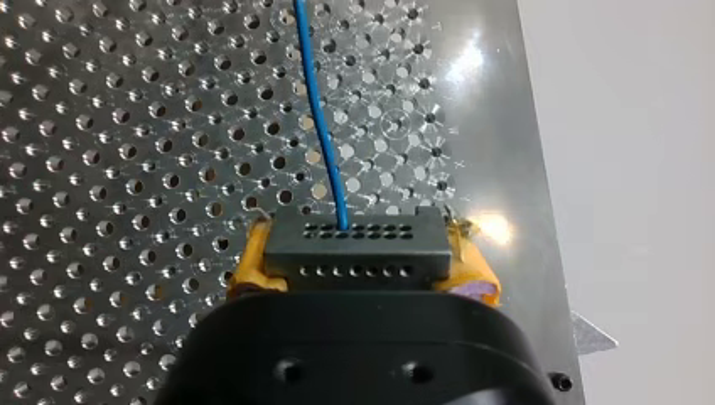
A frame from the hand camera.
Input: Which is closest to the camera between the point at x=623, y=262 and the point at x=10, y=257?
Output: I'd say the point at x=10, y=257.
Input: How far is the point at x=208, y=225 from where the picture was taken? I need it in millimeters.
Output: 302 millimetres from the camera.
Input: Depth estimate for the point at x=184, y=124, please. I need it in millimeters.
Output: The camera is 295 millimetres from the point at x=184, y=124.
Input: Work out how far the point at x=454, y=118 is from the point at x=10, y=257. I need it in millimeters.
Output: That's roughly 267 millimetres.
Input: camera to the point at x=267, y=206 distance pls
I need it in millimeters.
Output: 304 millimetres, roughly.
Input: distance camera the point at x=209, y=275
I need it in millimeters.
Output: It's 303 millimetres away.
Input: What's the camera's distance to the point at x=454, y=118? I need it in millimeters.
Output: Depth: 309 millimetres.
Input: Determine the distance from the point at x=209, y=275 to the point at x=184, y=124. I need it in millimeters.
Output: About 90 millimetres apart.
